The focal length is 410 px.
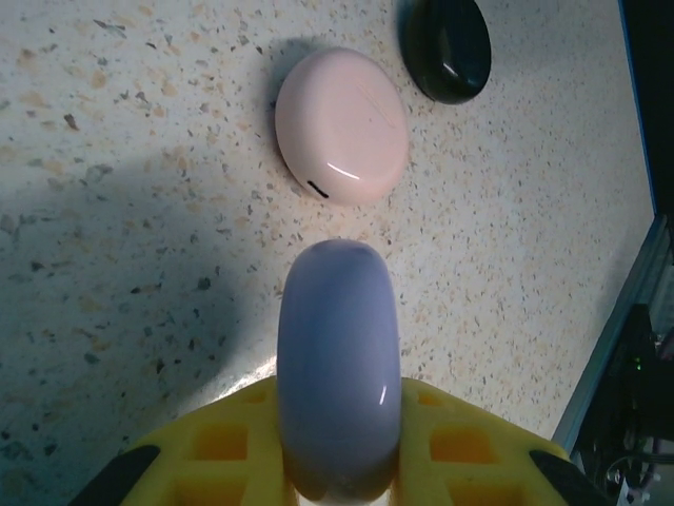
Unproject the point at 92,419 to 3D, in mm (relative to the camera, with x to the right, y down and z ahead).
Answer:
(-54, 37, 90)

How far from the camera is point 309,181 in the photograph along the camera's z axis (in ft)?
0.406

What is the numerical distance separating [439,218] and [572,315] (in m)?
0.170

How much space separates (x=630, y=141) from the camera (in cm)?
43.3

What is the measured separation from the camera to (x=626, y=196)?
0.407 metres

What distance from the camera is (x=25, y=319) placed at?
83 mm

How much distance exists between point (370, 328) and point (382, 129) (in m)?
0.087

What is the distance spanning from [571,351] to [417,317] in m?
0.177

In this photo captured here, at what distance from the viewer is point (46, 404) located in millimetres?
85

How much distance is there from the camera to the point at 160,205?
103mm

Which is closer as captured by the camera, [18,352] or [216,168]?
[18,352]

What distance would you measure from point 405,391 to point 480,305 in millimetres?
139

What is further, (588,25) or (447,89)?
(588,25)

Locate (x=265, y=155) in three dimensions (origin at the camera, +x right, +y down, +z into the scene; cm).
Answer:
(-2.2, -2.9, 12.5)

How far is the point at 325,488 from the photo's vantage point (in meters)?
0.061

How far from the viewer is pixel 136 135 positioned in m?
0.100

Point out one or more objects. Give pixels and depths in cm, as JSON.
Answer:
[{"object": "lilac case", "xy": [339, 364], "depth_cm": 5.9}]

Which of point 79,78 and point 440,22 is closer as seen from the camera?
point 79,78
